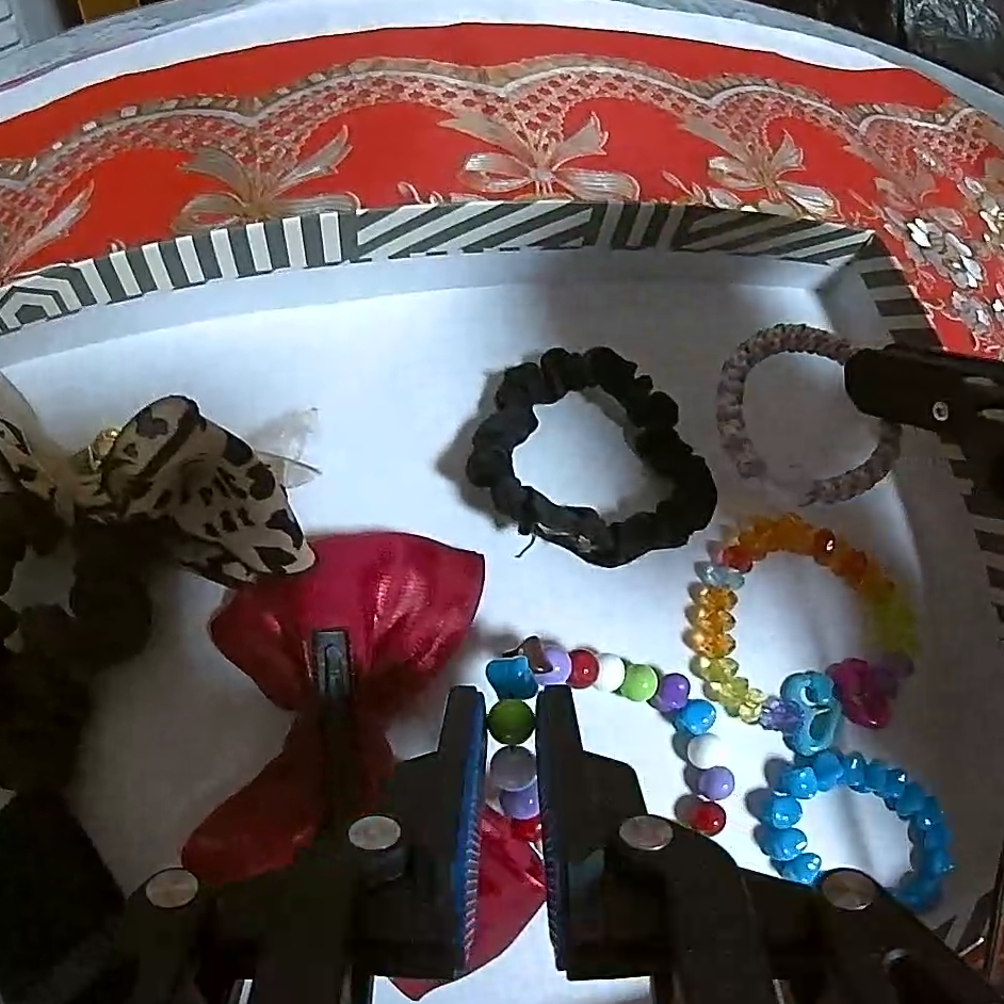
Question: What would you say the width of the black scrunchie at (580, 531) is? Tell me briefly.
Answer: The black scrunchie at (580, 531) has a width of 2.6 inches.

